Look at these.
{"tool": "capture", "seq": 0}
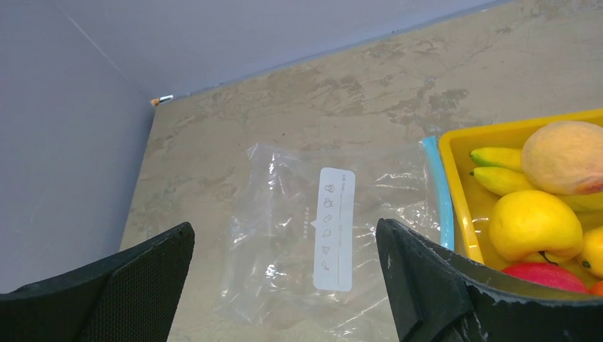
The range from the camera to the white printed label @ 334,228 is 32 centimetres.
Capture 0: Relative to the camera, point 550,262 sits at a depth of 29 centimetres.
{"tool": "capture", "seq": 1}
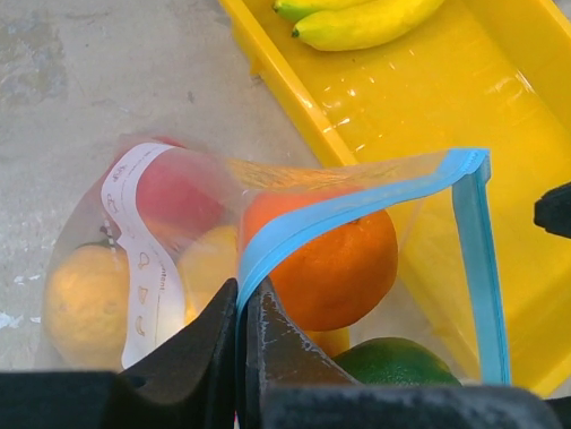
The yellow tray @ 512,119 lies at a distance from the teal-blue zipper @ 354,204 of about 35 centimetres.
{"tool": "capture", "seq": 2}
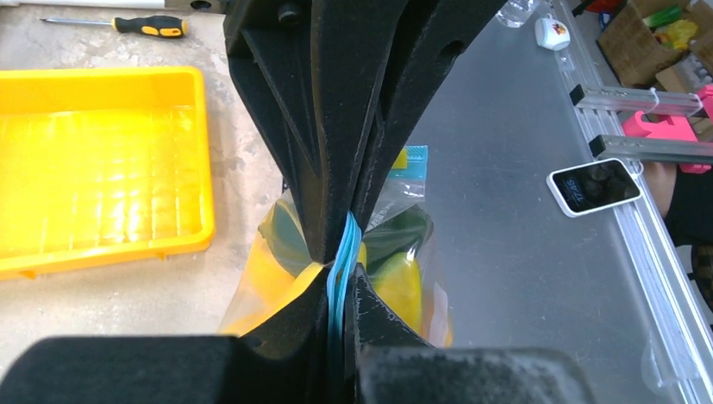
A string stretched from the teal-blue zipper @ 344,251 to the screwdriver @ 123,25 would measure 63 centimetres.
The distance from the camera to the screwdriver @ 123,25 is 56 centimetres.
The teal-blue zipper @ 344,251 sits 12 centimetres from the camera.
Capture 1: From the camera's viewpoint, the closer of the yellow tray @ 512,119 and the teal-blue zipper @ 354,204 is the teal-blue zipper.
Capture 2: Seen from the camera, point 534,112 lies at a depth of 64 centimetres.
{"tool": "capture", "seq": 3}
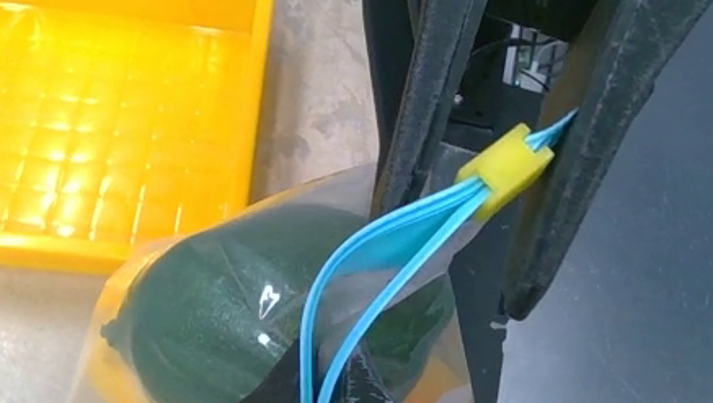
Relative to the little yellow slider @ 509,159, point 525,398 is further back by 33 centimetres.
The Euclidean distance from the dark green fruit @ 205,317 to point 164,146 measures 37 centimetres.
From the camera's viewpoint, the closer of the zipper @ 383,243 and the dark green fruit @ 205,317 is the zipper.
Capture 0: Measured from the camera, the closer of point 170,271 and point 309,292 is point 170,271.
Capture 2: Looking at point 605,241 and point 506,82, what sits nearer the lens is point 605,241.
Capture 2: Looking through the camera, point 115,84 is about 47 centimetres away.
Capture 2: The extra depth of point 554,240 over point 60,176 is 7 centimetres.
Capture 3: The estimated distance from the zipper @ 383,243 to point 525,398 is 37 centimetres.
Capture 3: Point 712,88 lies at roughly 61 centimetres from the camera.
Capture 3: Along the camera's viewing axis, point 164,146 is 51 centimetres out.
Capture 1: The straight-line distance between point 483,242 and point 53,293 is 24 centimetres.
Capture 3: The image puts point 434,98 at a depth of 12 centimetres.
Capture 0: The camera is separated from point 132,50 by 62 centimetres.
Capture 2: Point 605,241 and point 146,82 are 68 centimetres apart.
